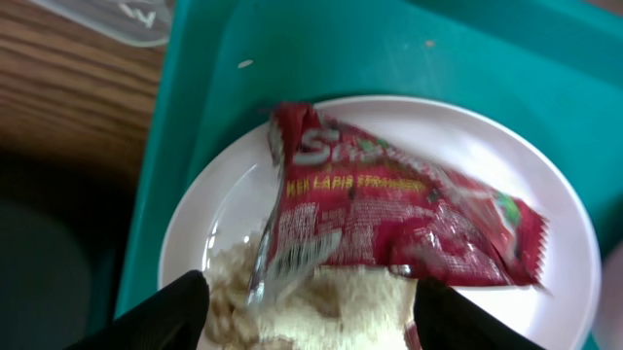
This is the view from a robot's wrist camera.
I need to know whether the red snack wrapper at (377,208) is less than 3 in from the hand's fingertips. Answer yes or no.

Yes.

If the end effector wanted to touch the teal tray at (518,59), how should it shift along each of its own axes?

Right: 81 mm, then up: 59 mm, then forward: 59 mm.

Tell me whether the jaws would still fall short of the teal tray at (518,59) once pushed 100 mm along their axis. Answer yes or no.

No.

